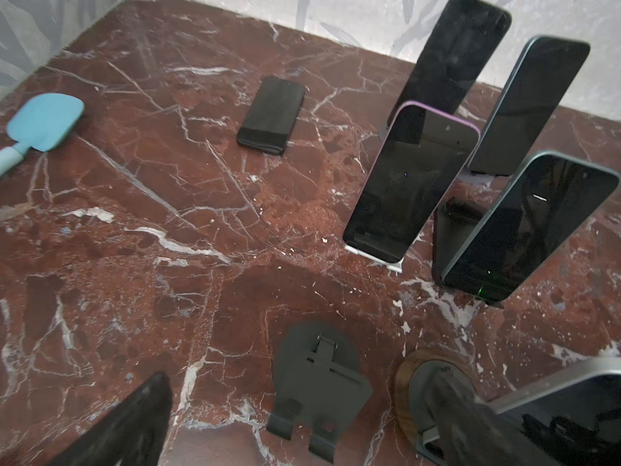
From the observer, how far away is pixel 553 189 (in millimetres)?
230

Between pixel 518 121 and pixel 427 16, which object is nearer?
pixel 518 121

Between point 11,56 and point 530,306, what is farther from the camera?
point 11,56

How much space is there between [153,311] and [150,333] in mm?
20

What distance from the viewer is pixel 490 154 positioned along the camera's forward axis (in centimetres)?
35.7

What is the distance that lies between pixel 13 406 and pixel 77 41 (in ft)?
1.664

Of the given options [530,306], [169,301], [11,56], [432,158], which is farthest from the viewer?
[11,56]

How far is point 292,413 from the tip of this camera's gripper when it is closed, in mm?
139

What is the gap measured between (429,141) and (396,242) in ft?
0.330

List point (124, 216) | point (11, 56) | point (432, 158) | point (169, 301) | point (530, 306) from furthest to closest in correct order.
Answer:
point (11, 56) > point (530, 306) > point (124, 216) > point (169, 301) > point (432, 158)

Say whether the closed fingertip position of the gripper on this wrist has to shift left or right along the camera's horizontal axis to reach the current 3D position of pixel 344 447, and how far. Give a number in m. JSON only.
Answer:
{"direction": "right", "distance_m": 0.036}

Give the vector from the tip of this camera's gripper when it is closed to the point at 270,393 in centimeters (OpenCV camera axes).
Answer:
(-3.2, 9.0, 14.9)

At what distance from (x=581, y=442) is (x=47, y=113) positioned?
22.62 inches

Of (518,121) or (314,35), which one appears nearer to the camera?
(518,121)

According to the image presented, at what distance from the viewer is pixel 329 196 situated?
0.355 meters

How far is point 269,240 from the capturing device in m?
0.313

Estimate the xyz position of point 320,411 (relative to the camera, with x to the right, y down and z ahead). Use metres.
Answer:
(0.007, 0.127, 0.200)

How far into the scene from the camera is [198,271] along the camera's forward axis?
28.3 cm

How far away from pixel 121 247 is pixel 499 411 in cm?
35.2

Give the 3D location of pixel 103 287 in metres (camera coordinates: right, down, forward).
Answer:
(-0.215, 0.053, 0.260)

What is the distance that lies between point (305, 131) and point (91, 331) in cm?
34.9

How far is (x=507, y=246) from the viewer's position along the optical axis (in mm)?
263

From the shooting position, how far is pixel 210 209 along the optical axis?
319 millimetres

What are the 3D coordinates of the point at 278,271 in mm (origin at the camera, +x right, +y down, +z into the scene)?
(-37, 41, 297)

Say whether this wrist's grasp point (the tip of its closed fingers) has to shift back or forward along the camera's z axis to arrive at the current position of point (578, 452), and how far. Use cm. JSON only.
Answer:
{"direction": "forward", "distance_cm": 5.7}

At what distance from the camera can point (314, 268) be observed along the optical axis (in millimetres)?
305

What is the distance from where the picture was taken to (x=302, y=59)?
485 millimetres
